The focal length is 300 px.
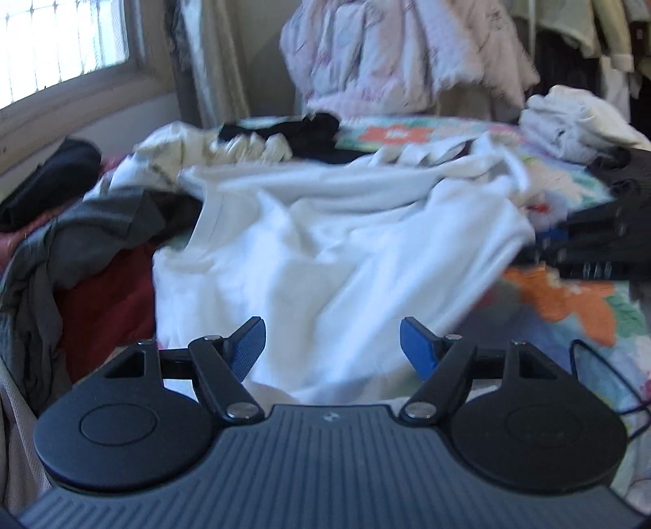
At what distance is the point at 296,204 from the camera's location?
1.215ft

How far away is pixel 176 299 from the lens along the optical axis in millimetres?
251

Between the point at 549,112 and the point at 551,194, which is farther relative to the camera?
the point at 549,112

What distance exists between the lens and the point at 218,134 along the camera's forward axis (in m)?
0.527

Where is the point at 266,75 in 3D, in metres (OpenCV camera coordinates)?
(-0.305, -0.856, 1.268)

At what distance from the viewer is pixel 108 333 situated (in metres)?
0.228

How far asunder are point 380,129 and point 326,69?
1.403 feet

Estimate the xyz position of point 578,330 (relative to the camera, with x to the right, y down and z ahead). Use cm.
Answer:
(23.0, 7.2, 20.3)

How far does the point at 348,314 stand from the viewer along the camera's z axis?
230 mm

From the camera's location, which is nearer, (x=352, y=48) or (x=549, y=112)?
(x=549, y=112)

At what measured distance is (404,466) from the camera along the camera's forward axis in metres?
0.045

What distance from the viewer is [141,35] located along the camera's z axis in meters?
0.808

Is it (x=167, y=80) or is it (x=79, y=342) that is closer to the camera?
(x=79, y=342)

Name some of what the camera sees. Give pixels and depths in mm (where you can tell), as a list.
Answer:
- window (61, 41)
- white shirt (326, 244): 313 mm
- grey garment (81, 228): 243 mm
- floral bedspread (570, 301): 230 mm
- cream garment (244, 151): 495 mm
- pink quilt (407, 61): 778 mm

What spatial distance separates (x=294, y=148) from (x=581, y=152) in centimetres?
67.6

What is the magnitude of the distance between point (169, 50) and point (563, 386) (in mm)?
1485

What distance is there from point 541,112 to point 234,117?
3.687 ft

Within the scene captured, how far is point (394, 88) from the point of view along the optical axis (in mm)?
785
